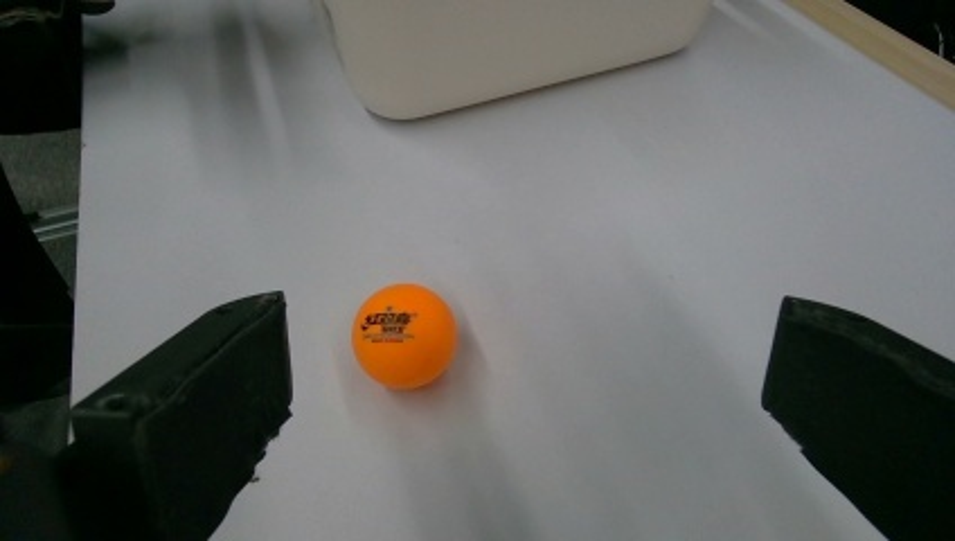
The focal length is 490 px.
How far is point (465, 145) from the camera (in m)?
0.28
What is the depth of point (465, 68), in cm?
26.9
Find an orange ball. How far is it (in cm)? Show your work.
Location: (402, 327)
Opposite edges: (352, 336), (456, 336)
Size in pixels = 456 - 352 = 104 px
Actual size ≈ 3.8 cm
Distance = focal length · actual size / size in pixels = 490 · 3.8 / 104 = 17.9 cm
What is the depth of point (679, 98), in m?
0.31
